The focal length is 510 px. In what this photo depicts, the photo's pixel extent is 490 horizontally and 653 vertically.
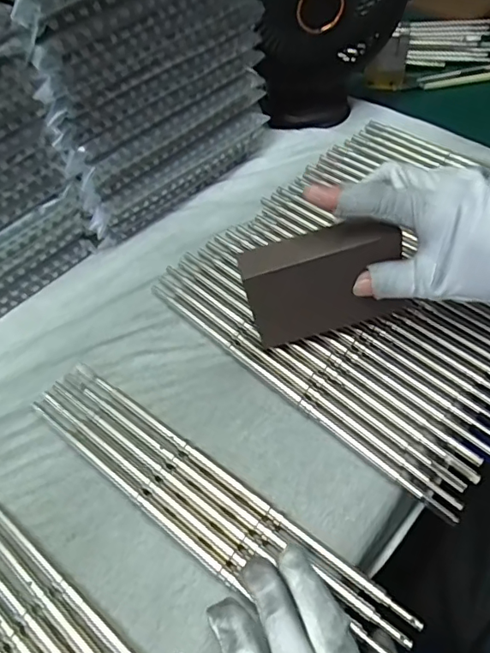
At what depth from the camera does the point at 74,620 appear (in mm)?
266

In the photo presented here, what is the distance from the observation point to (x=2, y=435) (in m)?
0.341

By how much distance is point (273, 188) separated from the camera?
0.466m

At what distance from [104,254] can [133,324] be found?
0.276 ft

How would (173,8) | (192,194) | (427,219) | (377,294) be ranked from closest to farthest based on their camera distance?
1. (427,219)
2. (377,294)
3. (173,8)
4. (192,194)

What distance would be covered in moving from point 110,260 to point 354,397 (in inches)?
9.25

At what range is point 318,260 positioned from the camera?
0.299 m

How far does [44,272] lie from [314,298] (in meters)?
0.233

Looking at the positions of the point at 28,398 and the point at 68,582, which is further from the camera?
the point at 28,398

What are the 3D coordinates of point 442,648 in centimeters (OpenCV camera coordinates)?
(16.5, 26.8, 42.5)

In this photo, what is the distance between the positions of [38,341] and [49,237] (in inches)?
3.29

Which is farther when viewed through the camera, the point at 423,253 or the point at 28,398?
the point at 28,398

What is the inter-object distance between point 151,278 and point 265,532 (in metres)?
0.223

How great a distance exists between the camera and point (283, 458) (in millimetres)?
312

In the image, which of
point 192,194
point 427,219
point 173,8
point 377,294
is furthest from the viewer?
point 192,194

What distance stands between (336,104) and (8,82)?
0.336m

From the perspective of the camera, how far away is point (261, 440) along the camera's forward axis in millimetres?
320

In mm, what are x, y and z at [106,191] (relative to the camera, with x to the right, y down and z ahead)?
(-109, -107, 402)

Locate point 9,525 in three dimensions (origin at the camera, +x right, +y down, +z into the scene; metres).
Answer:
(-0.139, 0.118, 0.302)

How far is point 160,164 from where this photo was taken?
1.389 ft

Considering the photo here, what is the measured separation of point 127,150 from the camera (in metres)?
0.390

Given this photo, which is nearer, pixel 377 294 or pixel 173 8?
pixel 377 294

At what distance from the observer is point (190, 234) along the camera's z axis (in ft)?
1.454
